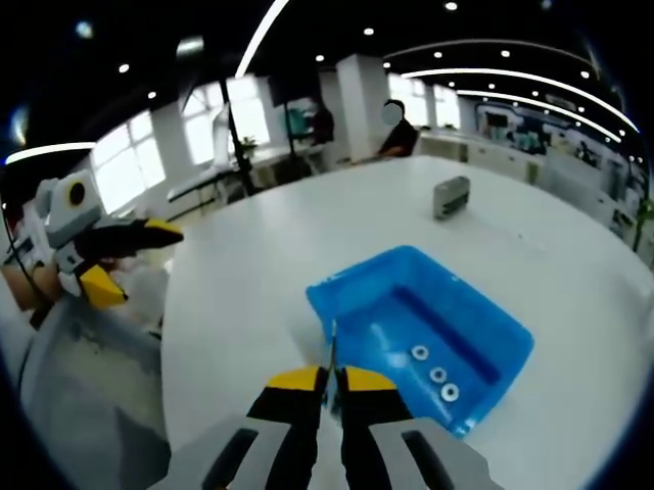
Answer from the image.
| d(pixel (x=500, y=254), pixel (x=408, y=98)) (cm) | 551.2 |
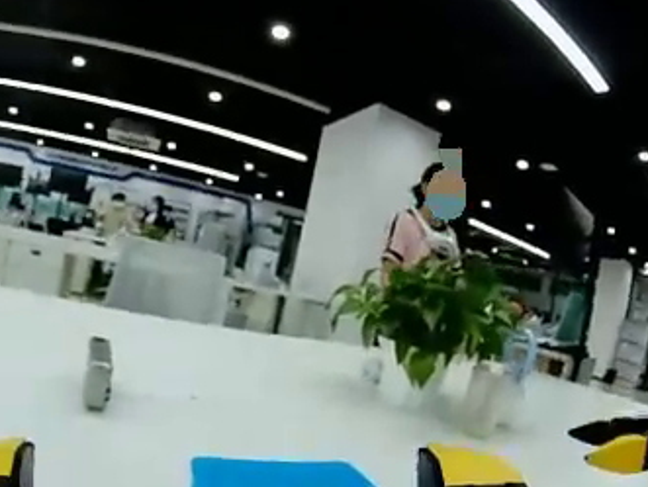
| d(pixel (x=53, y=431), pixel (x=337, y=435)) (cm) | 41.2 |
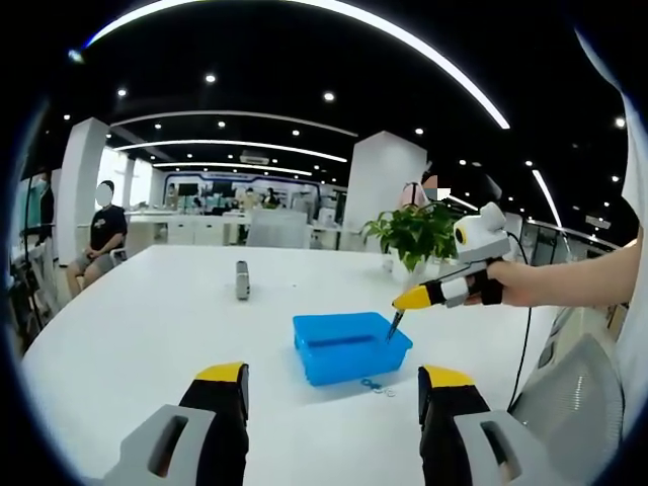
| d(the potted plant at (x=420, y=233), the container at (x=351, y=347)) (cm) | 49.2 |
